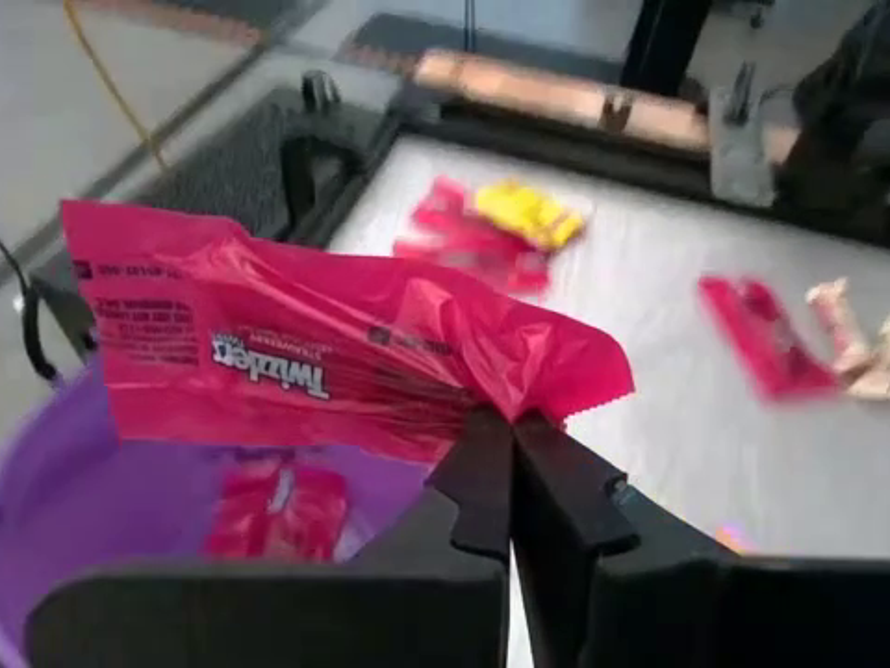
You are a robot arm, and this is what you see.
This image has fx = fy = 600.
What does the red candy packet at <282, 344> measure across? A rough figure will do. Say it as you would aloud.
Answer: four centimetres
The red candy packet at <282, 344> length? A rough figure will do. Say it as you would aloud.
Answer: ten centimetres
